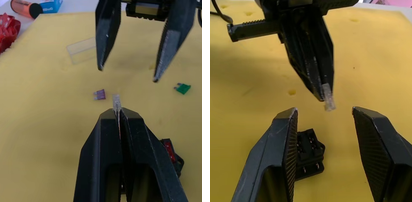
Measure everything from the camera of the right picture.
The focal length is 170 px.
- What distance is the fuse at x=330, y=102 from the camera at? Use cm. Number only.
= 12
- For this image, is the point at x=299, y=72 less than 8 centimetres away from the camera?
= Nope.
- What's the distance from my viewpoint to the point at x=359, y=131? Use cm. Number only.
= 9
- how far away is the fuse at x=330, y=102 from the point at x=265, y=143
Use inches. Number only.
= 2
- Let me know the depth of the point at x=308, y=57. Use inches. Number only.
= 5
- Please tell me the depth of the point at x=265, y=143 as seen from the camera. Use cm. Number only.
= 7
